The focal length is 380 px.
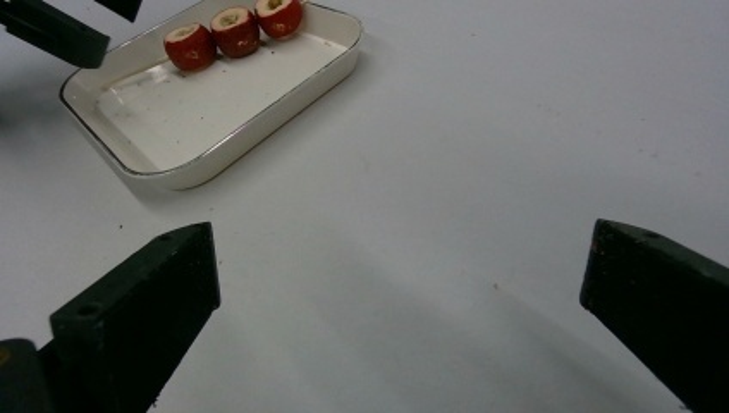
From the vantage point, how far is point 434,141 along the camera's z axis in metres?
0.173

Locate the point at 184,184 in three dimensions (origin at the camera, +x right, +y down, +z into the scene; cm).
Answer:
(-8.4, -1.0, 17.4)

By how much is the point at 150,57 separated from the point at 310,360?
24.4 cm

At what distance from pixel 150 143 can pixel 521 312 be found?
200 millimetres

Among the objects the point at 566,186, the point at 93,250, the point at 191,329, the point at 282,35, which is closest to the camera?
the point at 191,329

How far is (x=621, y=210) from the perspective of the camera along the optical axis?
0.448 feet

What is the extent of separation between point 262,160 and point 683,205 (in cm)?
17.5

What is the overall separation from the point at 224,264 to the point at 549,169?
138 millimetres

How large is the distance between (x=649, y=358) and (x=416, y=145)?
4.80 inches

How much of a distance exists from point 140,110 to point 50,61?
148 millimetres

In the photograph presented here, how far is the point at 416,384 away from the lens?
113 mm

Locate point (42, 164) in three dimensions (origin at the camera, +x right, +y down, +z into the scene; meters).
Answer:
(-0.186, -0.024, 0.214)

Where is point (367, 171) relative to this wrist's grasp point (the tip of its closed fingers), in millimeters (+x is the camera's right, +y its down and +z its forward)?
(-7, -22, 57)

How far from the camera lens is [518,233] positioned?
0.138m

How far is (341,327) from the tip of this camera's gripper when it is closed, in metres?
0.041

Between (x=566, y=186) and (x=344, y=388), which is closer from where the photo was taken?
(x=344, y=388)

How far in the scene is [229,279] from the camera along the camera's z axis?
146 mm

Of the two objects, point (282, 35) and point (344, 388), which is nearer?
point (344, 388)

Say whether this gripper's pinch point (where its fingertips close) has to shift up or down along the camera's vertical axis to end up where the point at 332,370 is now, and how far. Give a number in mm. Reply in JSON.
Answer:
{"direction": "down", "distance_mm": 46}

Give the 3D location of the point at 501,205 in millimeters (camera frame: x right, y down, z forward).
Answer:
(54, 0, 147)

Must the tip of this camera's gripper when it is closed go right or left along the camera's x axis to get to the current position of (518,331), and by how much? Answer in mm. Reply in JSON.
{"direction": "right", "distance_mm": 40}

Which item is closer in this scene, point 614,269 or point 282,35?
point 614,269

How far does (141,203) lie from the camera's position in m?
0.180

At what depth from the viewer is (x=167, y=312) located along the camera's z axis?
69 mm

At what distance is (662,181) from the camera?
0.463ft

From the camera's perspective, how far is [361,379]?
0.116 m

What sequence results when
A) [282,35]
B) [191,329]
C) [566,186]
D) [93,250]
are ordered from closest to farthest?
[191,329]
[566,186]
[93,250]
[282,35]
